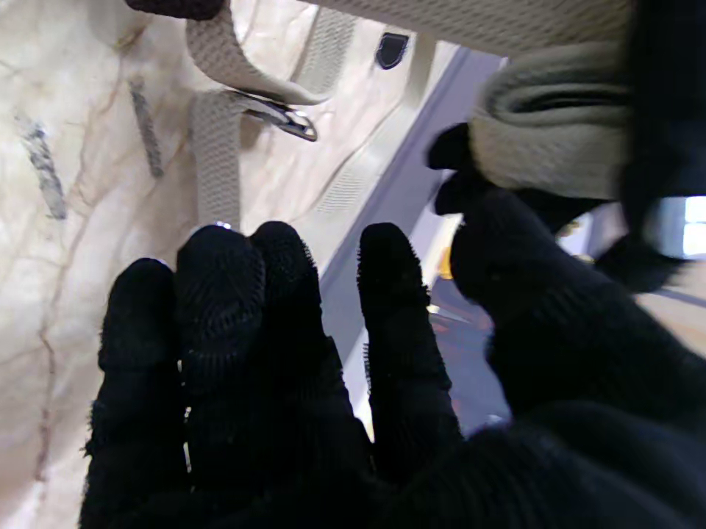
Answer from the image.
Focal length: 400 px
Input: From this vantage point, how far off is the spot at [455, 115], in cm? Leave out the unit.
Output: 70.8
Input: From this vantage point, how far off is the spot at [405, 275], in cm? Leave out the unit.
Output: 11.6
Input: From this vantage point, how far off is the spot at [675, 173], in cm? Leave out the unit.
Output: 10.5
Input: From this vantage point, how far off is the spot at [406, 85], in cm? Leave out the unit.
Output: 59.7
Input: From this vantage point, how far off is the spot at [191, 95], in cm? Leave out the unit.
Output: 21.4
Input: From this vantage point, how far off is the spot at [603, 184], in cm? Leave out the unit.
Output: 13.3
